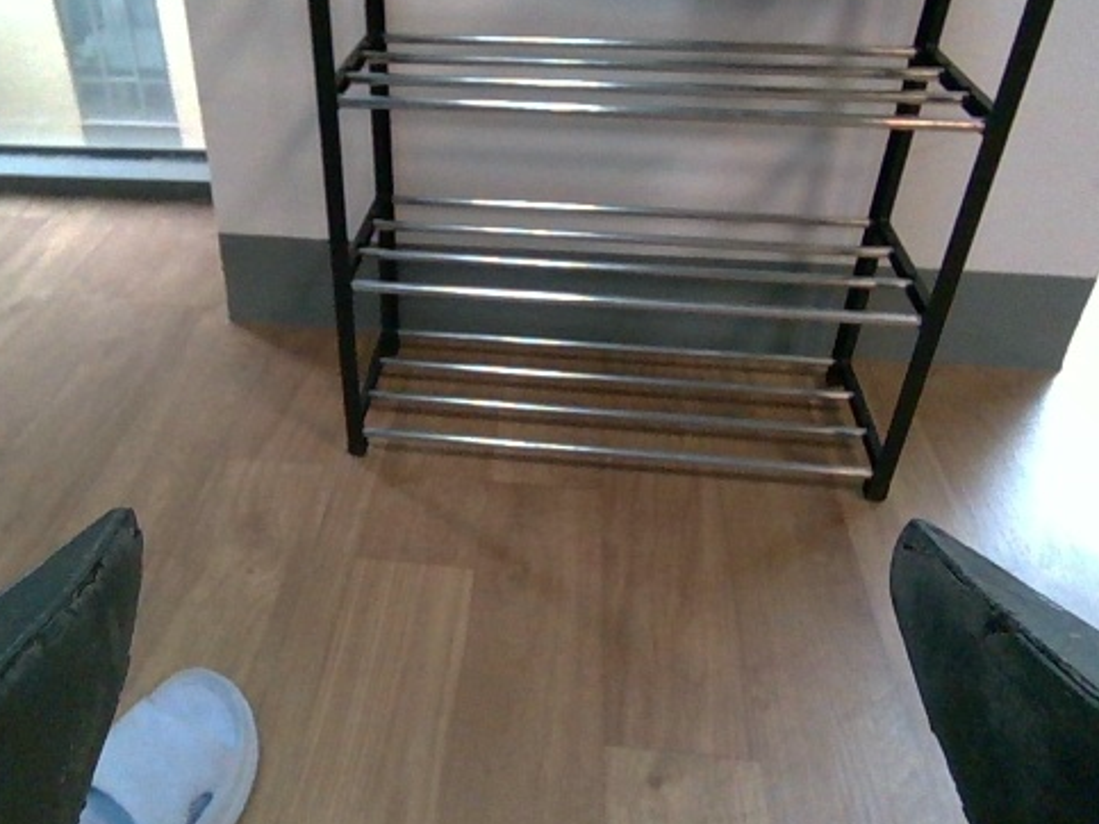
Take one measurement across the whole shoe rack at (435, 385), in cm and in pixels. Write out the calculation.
Actual span ≈ 48.7 cm
Edge pixels: (320, 114), (993, 179)
Span in the image = √((993 - 320)² + (179 - 114)²) = 676 px
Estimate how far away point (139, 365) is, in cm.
102.4
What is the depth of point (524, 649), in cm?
70.2
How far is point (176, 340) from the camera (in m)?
1.07
